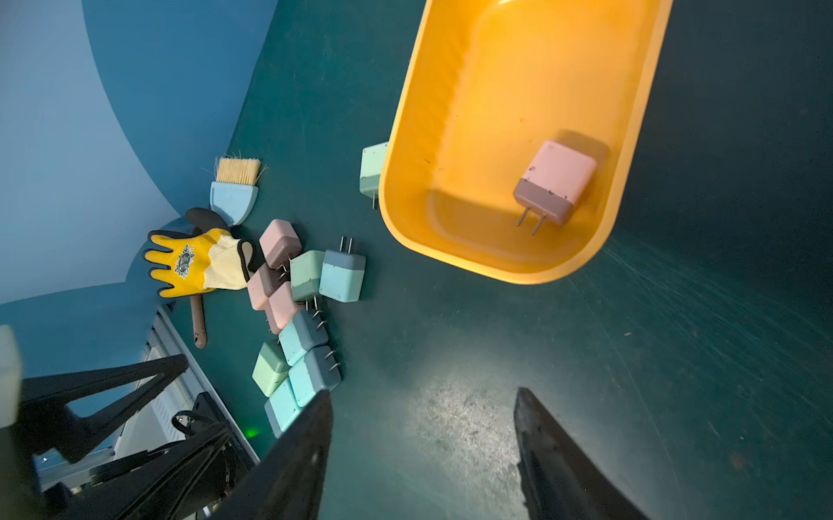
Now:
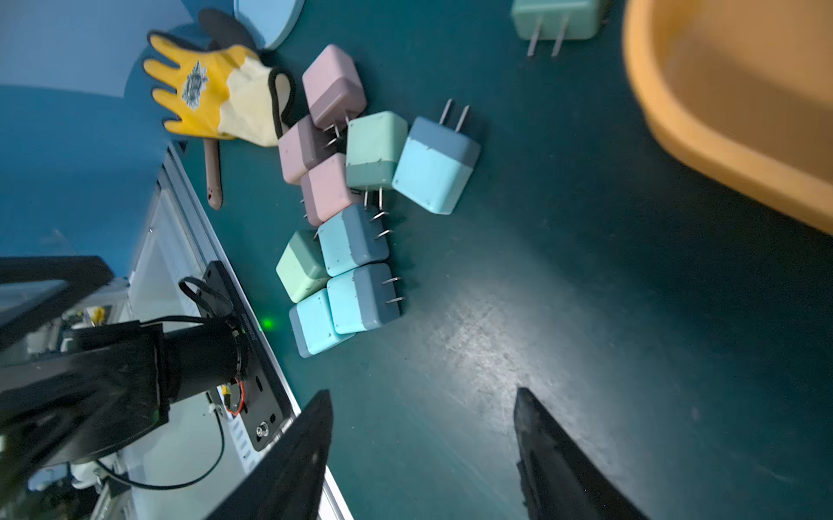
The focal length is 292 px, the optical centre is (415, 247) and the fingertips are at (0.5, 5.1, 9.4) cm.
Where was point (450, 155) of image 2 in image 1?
[345, 267]
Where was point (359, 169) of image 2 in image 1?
[299, 287]
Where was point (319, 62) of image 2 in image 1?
[269, 230]
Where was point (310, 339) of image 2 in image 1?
[281, 420]
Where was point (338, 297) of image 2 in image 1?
[297, 379]
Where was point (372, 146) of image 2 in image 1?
[305, 272]
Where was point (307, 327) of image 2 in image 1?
[278, 412]
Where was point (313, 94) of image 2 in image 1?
[266, 249]
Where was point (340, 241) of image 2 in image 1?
[293, 338]
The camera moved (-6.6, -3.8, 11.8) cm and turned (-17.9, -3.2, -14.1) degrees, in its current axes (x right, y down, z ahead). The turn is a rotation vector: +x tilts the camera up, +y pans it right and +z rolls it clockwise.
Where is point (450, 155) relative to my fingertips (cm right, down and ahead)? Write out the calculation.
In image 1: (345, 267)
Lens distortion: small
Corrected for the turn = (345, 267) rotated by (17.9, 3.2, 14.1) degrees = (368, 159)
Parallax in x = 368 - 450 = -82 px
Pixels from centre = 368 - 415 = -47 px
Depth = (focal length * move right - pixels from centre * move ahead) / parallax = (292 * (-6.6) - (-47) * 11.8) / (-82) = (-1927.2 - (-554.6)) / (-82) = -1372.6 / (-82) = 16.7 cm
Right of the camera ~ 2.0 cm
Down from the camera ~ -5.0 cm
Offset = (right, down, depth) - fingertips = (2.0, -5.0, 16.7) - (0.5, 5.1, 9.4) = (1.5, -10.1, 7.3) cm
Between the fingers? no
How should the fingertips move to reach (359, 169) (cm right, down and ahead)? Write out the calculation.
In image 1: (299, 287)
Lens distortion: small
Corrected for the turn = (299, 287) rotated by (17.9, 3.2, 14.1) degrees = (320, 168)
Parallax in x = 320 - 359 = -39 px
Pixels from centre = 320 - 415 = -95 px
Depth = (focal length * move right - pixels from centre * move ahead) / parallax = (292 * (-6.6) - (-95) * 11.8) / (-39) = (-1927.2 - (-1121)) / (-39) = -806.2 / (-39) = 20.7 cm
Right of the camera ~ -4.0 cm
Down from the camera ~ -5.2 cm
Offset = (right, down, depth) - fingertips = (-4.0, -5.2, 20.7) - (0.5, 5.1, 9.4) = (-4.5, -10.3, 11.3) cm
Between the fingers? no
